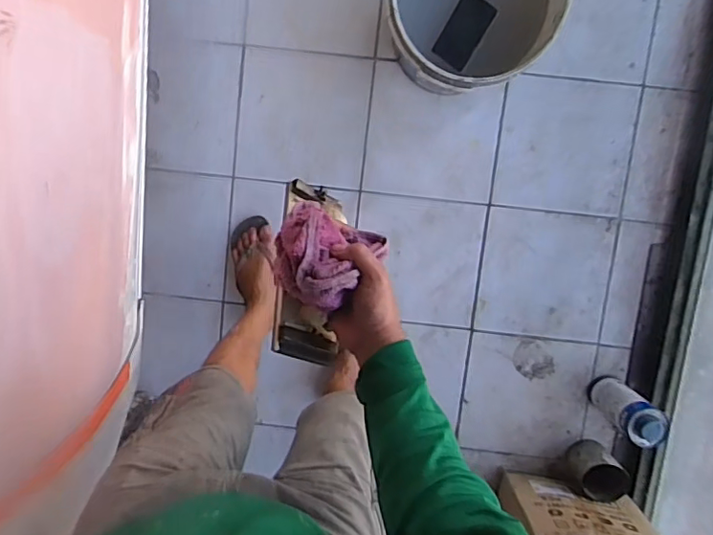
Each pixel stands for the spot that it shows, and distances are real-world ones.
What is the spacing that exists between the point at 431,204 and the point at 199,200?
1.839 ft

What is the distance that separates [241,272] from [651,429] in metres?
0.941

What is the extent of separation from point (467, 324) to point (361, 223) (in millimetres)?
353

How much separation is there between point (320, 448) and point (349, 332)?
0.849 ft

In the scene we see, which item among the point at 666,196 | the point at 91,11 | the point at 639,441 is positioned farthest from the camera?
the point at 666,196

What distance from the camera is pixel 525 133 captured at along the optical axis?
52.28 inches

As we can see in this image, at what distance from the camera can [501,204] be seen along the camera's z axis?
134.5 cm

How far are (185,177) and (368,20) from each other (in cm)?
56.8

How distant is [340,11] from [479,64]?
393 millimetres

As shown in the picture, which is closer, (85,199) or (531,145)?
(85,199)

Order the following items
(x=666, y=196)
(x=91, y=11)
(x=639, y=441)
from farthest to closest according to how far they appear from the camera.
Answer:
(x=666, y=196) > (x=639, y=441) > (x=91, y=11)

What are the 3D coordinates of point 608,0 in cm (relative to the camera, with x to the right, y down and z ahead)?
(58.0, -61.8, 131.5)

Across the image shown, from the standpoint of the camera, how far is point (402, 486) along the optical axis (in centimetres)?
51.6

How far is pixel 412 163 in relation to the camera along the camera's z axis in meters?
1.323

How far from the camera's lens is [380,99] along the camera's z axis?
129.4 centimetres

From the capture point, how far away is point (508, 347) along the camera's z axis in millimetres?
1372

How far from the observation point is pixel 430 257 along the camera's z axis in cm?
134.9

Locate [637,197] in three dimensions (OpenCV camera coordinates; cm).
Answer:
(64.5, -16.2, 132.3)

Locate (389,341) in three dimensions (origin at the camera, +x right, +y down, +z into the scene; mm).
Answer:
(33, 76, 582)

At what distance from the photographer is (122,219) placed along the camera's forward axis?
89.8 cm

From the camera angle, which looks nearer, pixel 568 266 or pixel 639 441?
pixel 639 441

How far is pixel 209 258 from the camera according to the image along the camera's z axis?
4.470 feet

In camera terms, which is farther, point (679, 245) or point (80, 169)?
point (679, 245)
